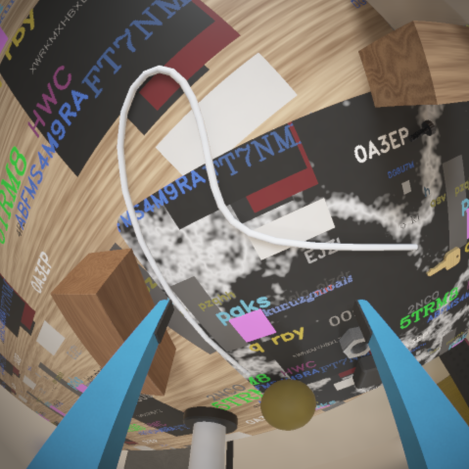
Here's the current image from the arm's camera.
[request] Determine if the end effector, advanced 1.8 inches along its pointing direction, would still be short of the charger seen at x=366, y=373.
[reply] yes
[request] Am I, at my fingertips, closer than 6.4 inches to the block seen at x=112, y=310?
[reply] yes
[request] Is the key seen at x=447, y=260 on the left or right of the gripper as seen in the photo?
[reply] right
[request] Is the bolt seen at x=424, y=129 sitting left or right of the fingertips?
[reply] right
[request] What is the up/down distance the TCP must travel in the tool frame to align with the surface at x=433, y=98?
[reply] up 3.9 inches
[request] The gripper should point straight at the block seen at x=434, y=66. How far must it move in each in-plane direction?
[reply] right 3.1 inches, up 4.5 inches
